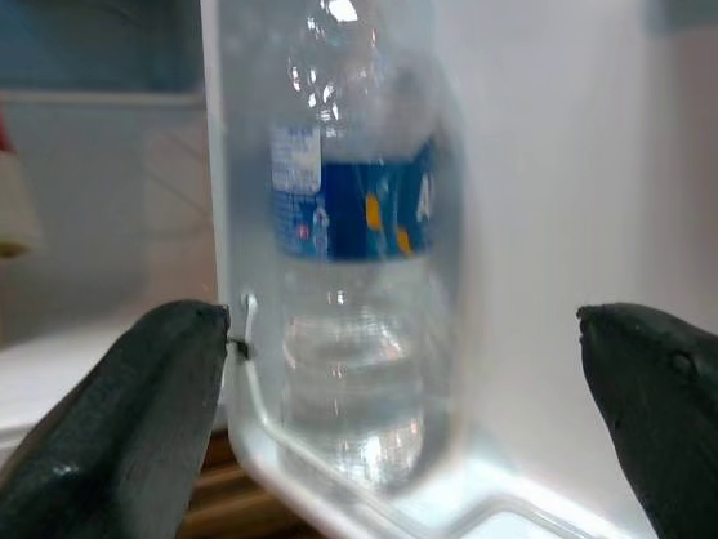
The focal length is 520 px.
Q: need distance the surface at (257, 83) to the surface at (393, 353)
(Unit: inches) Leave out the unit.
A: 4.9
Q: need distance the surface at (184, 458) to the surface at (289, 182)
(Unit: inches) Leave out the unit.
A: 5.3
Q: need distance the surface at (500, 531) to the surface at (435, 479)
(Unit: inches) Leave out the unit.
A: 1.4
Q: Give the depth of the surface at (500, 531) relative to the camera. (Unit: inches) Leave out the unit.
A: 7.9
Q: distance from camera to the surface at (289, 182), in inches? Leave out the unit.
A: 7.8
